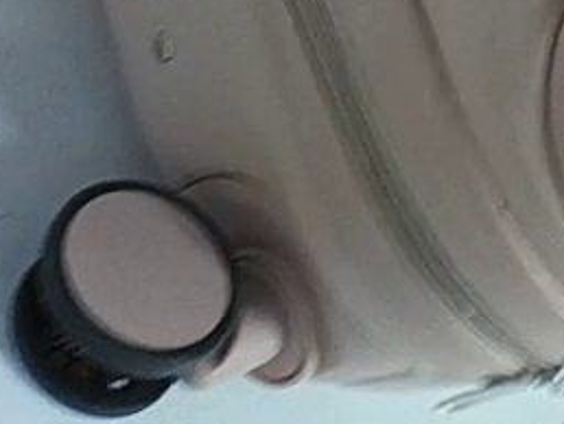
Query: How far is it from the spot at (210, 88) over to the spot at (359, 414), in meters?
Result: 0.154
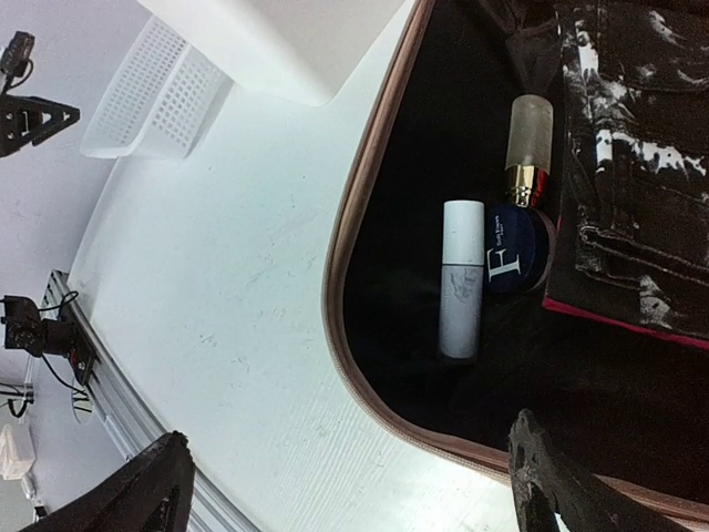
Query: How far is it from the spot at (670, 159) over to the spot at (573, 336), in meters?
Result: 0.130
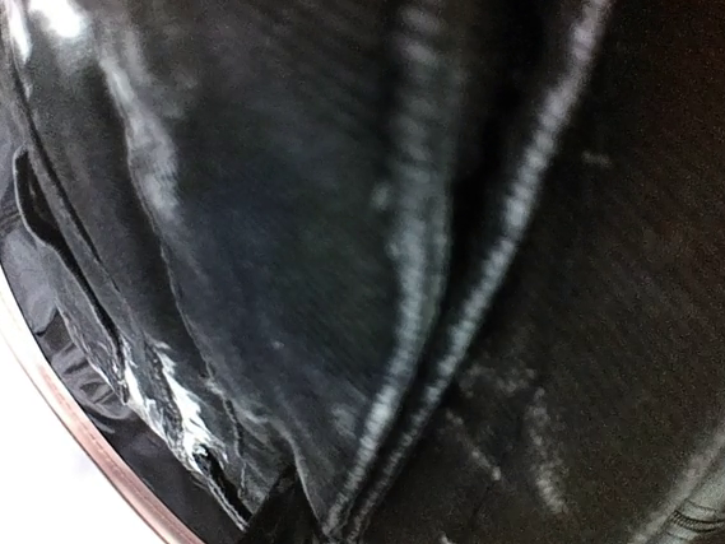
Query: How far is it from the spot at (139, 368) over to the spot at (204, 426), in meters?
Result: 0.044
